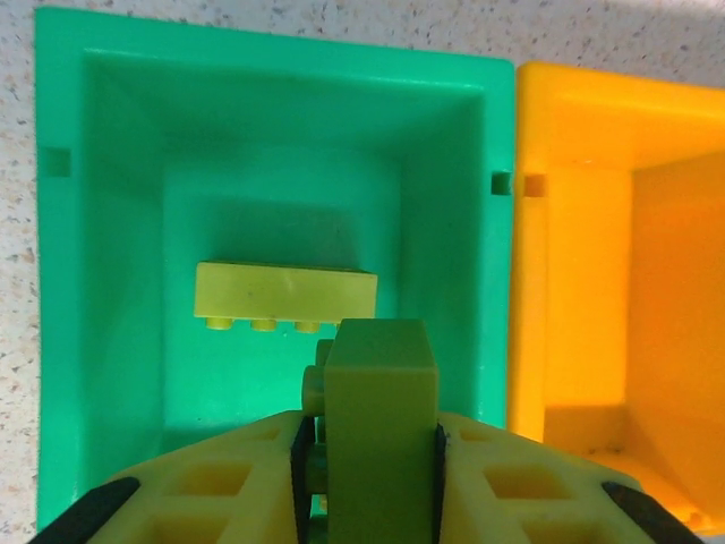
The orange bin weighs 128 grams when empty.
Please report the distance between the lens and the green bin at pixel [103, 227].
11.5 centimetres

Of pixel [88, 215] and pixel [148, 263], which one is farther from the camera?
pixel [148, 263]

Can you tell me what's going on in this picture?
A gripper is holding a green toy brick above a green bin with another toy brick lying inside, next to an orange bin on a speckled surface.

Please report the distance between the lens and pixel [87, 317].
10.6 centimetres

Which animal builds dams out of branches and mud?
The beaver

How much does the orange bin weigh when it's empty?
128 grams

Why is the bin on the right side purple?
The bin on the right is actually orange, not purple.

